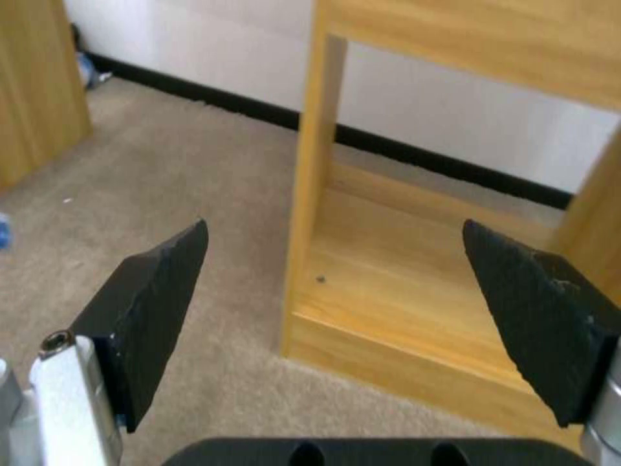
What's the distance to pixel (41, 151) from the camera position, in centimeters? 76.0 centimeters
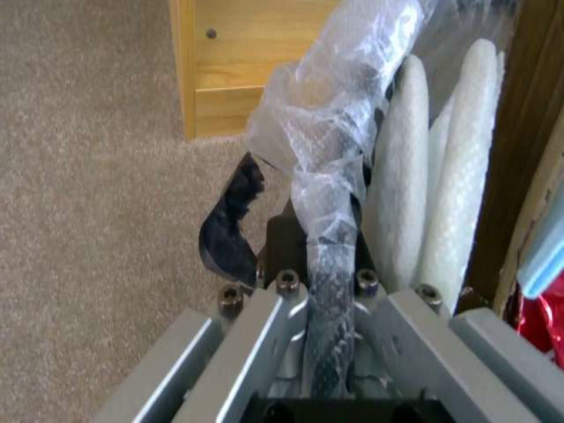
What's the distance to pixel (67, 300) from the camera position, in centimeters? 35.7 centimeters
